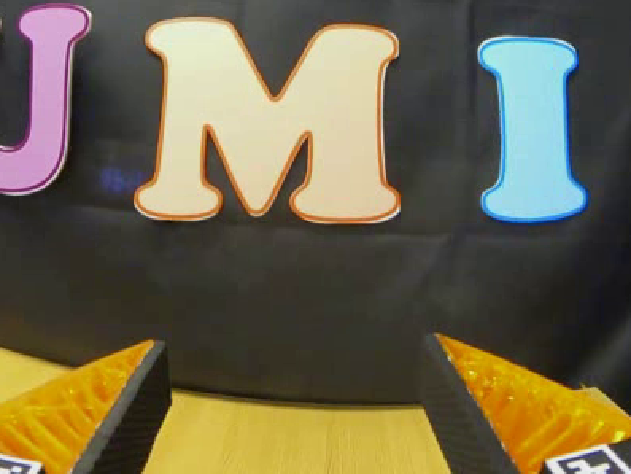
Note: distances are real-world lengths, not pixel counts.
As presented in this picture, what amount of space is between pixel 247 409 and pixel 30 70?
650 millimetres

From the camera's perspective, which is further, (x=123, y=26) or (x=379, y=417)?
(x=379, y=417)

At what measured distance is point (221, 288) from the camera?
2.329 feet

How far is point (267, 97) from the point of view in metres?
0.663

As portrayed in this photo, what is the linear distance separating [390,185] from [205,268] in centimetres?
28.5

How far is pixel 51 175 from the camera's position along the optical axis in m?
0.645

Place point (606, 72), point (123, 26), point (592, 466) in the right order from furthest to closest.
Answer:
point (606, 72) > point (123, 26) > point (592, 466)

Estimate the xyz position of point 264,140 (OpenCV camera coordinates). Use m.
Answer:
(-0.068, -0.145, 0.672)

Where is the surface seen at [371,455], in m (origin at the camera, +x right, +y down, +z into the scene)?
(0.077, 0.355, 0.660)

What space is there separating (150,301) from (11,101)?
0.388 metres

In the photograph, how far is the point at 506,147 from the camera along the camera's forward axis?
70.1 centimetres

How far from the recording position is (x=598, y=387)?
846 millimetres

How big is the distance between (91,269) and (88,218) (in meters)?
0.085

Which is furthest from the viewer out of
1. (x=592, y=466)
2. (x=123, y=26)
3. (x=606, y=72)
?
(x=606, y=72)

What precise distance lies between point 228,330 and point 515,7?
0.703 metres

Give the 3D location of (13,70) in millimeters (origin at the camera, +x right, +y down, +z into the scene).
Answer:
(-448, -252, 620)

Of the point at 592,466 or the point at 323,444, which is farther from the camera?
the point at 323,444

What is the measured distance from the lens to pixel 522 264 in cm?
72.7

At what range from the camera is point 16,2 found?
602 millimetres

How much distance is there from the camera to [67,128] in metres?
0.633

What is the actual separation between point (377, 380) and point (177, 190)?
1.433ft

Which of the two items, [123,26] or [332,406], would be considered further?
[332,406]

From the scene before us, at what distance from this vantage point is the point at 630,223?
74.1cm
